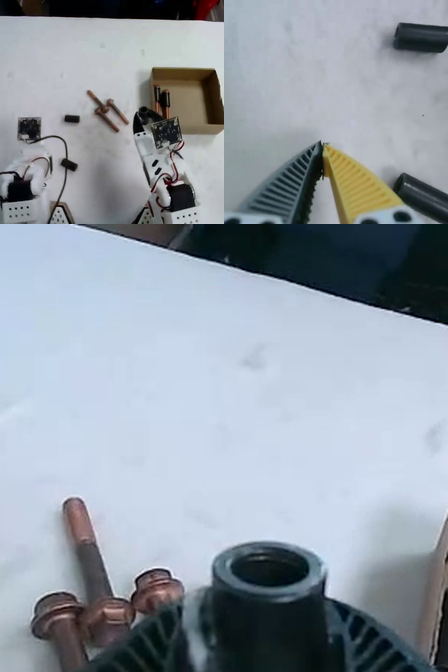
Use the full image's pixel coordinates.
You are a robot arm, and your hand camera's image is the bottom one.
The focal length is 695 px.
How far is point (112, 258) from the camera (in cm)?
50.3
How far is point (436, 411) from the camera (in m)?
0.42
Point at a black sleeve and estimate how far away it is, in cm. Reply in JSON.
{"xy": [267, 667], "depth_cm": 11.4}
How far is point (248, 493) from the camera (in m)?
0.34
